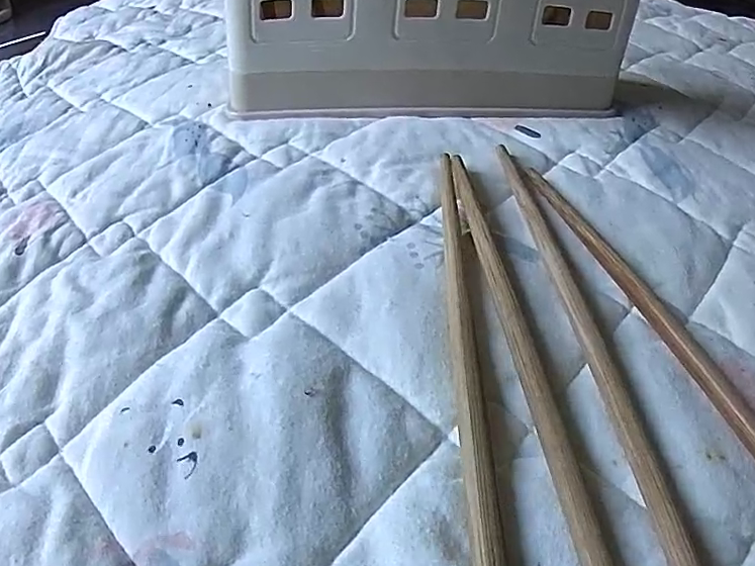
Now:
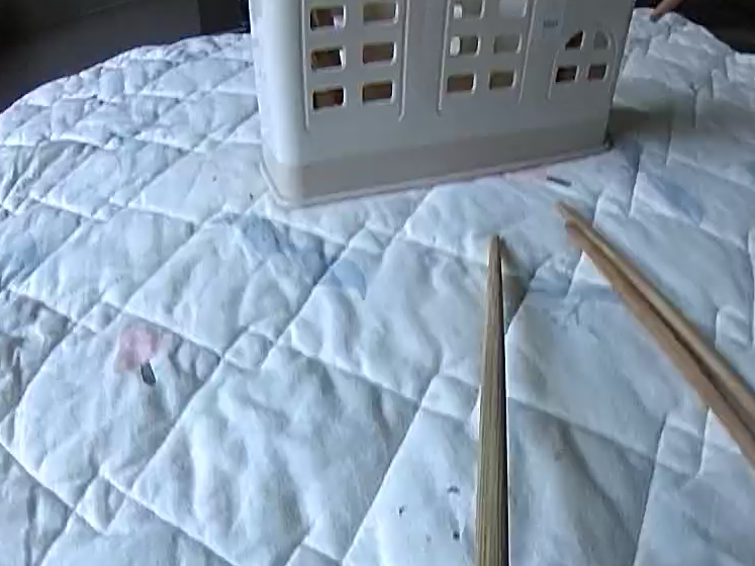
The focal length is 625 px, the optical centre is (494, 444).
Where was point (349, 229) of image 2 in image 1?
[269, 143]
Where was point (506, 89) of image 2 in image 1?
[478, 21]
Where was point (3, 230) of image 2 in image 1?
[9, 110]
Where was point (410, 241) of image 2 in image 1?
[319, 160]
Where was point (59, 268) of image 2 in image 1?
[24, 146]
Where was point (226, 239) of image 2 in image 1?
[158, 137]
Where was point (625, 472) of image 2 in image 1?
[390, 437]
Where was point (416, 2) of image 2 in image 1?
out of view
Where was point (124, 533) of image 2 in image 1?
out of view
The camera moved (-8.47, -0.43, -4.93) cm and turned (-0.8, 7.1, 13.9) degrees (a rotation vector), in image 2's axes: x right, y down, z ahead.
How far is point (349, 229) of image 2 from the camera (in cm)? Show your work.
Same point in image 1: (269, 143)
Lens distortion: too large to triangulate
Estimated depth ~ 26.0 cm
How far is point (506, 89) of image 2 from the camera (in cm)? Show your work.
Same point in image 1: (478, 21)
Lens distortion: too large to triangulate
Estimated depth ~ 26.7 cm
